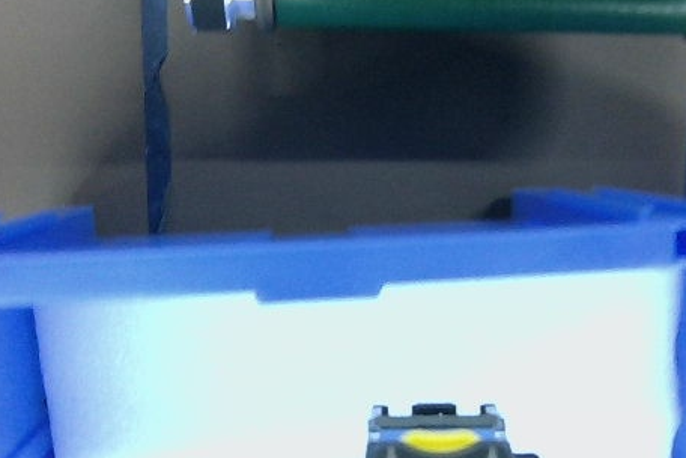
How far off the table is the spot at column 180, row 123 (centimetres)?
Approximately 0.0 cm
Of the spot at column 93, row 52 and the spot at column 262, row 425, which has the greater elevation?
The spot at column 262, row 425
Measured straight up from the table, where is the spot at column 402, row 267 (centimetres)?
Approximately 13.8 cm
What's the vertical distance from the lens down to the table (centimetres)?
Approximately 30.1 cm
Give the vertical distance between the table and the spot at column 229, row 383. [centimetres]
Approximately 2.5 cm
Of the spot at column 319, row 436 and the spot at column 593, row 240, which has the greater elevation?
The spot at column 593, row 240
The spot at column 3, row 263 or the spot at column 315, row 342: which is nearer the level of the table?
The spot at column 315, row 342
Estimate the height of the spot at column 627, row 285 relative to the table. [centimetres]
Approximately 2.7 cm
